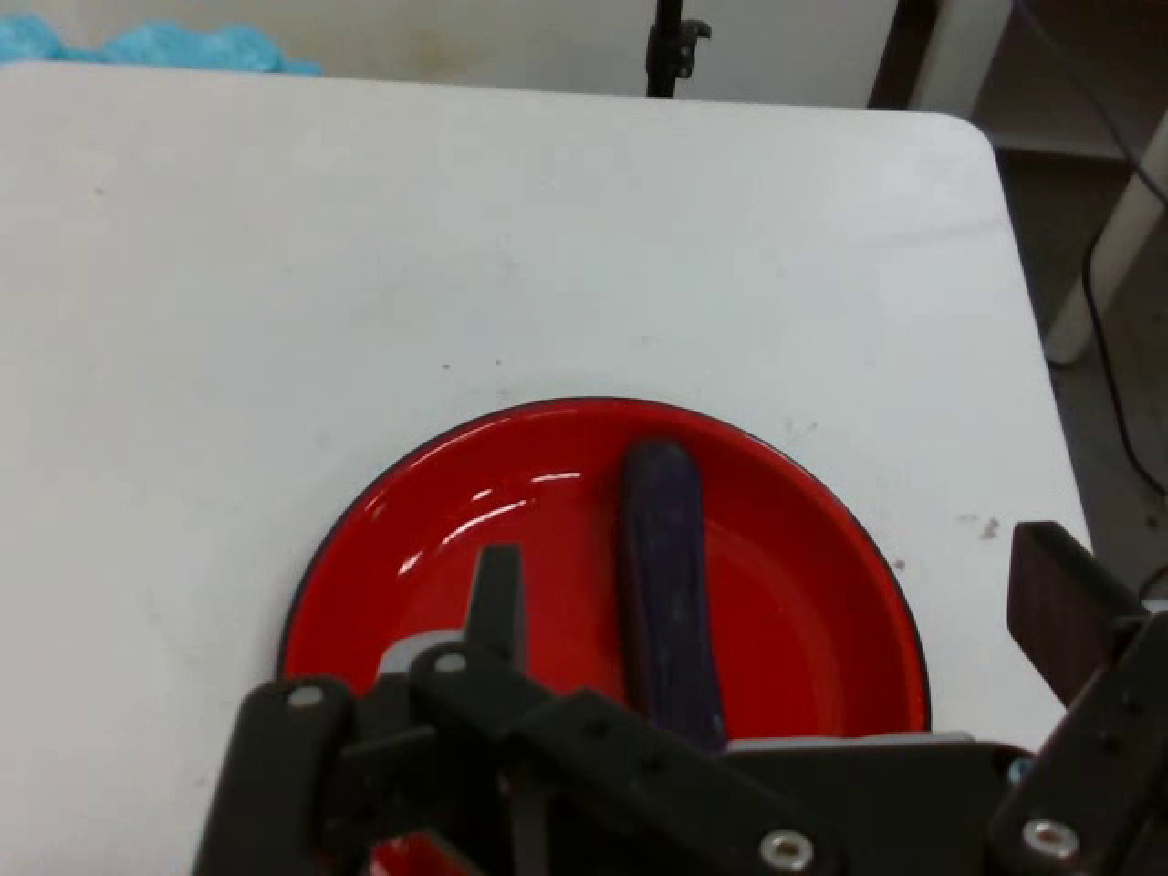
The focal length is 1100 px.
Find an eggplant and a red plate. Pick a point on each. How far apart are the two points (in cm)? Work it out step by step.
Eggplant: pixel (668, 575), depth ≈ 42.8 cm
Red plate: pixel (823, 601), depth ≈ 45.1 cm
Offset across the image ≈ 6.6 cm
Depth offset = 45.1 − 42.8 = 2.3 cm
Total distance = √(offset across the image² + depth offset²) = √(6.6² + 2.3²) = 7.0 cm
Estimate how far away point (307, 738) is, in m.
0.119
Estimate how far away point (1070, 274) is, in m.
1.439
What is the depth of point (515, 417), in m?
0.467
